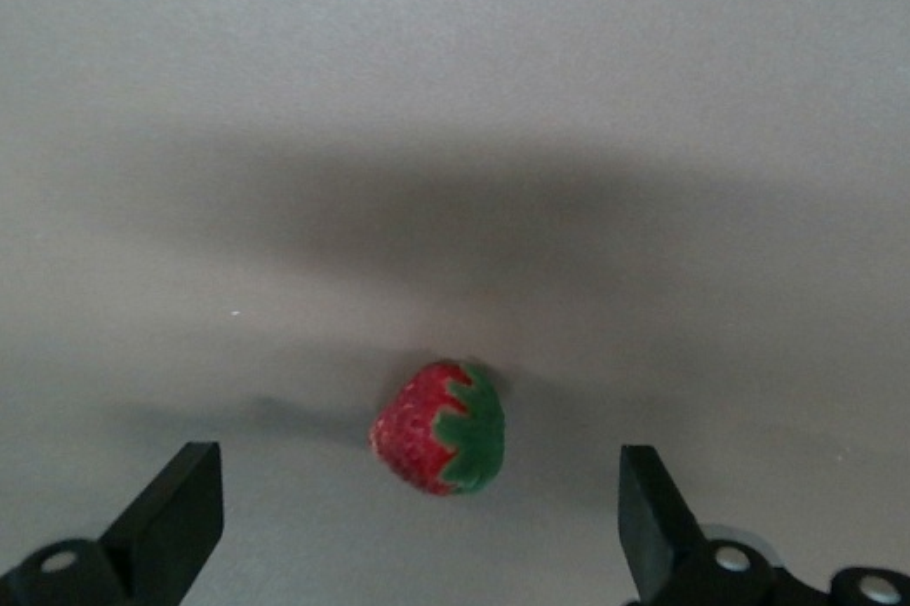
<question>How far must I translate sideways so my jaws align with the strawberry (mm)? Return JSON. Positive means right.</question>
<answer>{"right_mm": 4}</answer>
